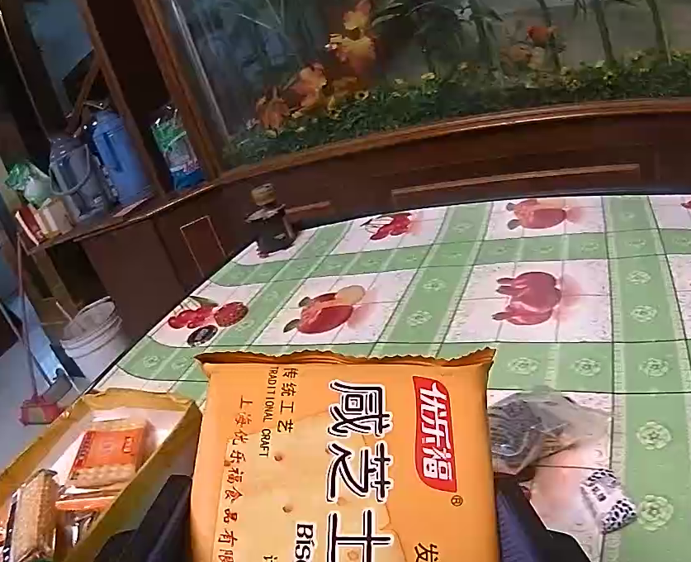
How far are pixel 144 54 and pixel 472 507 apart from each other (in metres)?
1.85

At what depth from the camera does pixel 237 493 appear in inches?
3.80

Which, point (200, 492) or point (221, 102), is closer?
point (200, 492)

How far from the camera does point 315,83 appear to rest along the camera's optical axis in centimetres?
135.0

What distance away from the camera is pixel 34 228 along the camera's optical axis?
1.87 metres

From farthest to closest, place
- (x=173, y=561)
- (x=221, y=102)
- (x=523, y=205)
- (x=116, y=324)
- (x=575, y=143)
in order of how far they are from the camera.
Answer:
(x=116, y=324) → (x=221, y=102) → (x=575, y=143) → (x=523, y=205) → (x=173, y=561)

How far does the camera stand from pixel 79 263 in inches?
81.44

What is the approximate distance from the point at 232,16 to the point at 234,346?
1223mm

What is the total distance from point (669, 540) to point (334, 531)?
0.22 m

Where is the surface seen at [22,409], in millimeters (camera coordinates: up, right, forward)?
(-586, -1608, 2103)

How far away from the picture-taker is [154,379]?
0.51 metres

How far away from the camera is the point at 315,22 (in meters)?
1.28

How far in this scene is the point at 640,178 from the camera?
3.629 ft

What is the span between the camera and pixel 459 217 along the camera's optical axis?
2.068 feet

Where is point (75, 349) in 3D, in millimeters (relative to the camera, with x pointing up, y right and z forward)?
(-251, -1111, 1875)

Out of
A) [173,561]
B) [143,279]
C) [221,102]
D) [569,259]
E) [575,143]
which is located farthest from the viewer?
[143,279]

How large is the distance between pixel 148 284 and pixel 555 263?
1.52 meters

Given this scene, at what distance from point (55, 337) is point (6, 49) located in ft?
4.79

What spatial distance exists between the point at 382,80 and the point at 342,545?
1.37 m

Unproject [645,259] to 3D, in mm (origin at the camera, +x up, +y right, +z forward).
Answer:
(29, 287, 430)

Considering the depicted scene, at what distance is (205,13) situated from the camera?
1.37 metres

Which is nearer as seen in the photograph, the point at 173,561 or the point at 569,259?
the point at 173,561

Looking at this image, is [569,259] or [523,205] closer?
[569,259]
